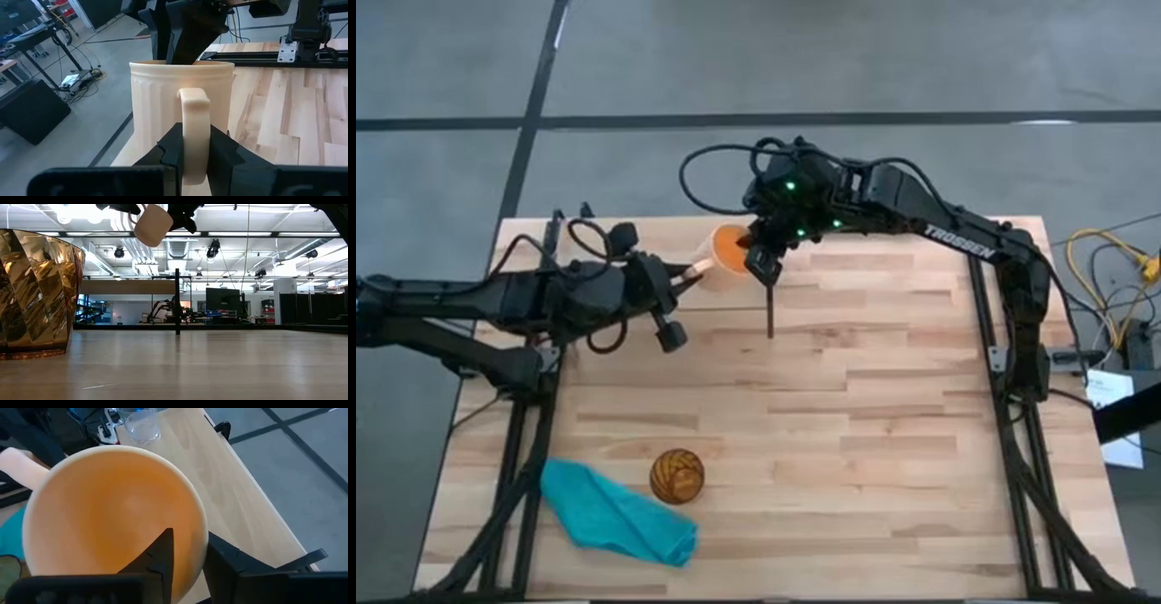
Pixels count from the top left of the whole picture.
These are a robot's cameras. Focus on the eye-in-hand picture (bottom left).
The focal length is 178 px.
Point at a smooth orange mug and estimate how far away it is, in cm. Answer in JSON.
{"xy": [109, 511], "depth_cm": 13.1}
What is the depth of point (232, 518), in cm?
28.1
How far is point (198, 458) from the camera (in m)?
0.346
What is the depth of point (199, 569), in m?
0.091
